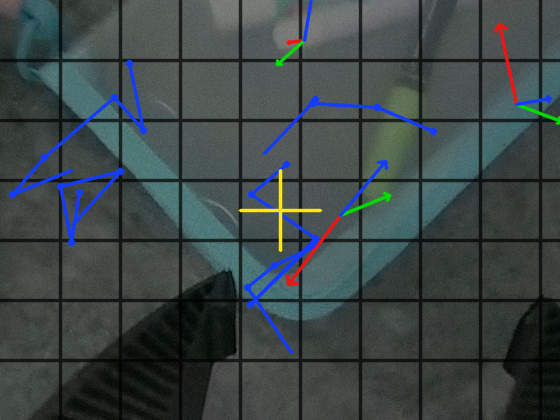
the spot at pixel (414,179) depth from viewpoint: 216 mm
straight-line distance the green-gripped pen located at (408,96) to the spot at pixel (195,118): 83 mm
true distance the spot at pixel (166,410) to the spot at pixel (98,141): 140 mm
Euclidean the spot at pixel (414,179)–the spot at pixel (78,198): 129 mm
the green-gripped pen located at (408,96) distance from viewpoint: 214 mm
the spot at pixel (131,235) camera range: 207 mm
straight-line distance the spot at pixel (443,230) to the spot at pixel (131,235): 121 mm
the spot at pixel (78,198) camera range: 205 mm
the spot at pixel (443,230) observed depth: 218 mm
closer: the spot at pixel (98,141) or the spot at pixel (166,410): The spot at pixel (166,410)
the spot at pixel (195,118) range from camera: 207 mm
